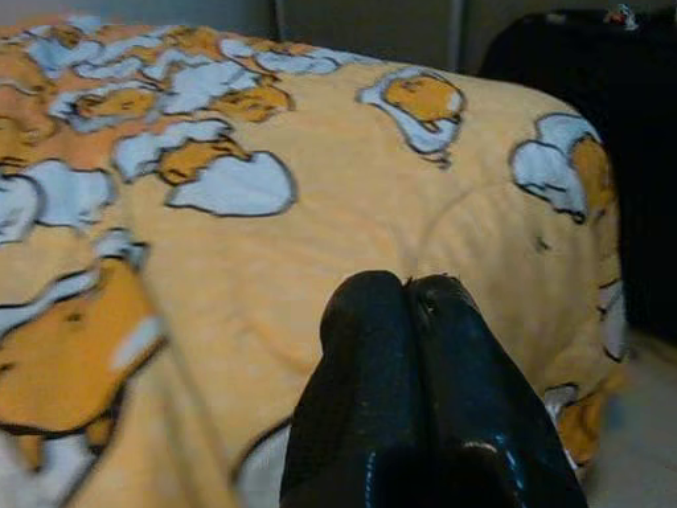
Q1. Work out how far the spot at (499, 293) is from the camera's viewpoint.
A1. about 0.466m

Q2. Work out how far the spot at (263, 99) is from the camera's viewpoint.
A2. about 0.708m

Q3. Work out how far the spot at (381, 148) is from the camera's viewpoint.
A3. about 0.578m

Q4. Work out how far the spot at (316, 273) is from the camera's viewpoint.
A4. about 0.419m

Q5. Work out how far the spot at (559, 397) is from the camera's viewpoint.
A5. about 0.619m

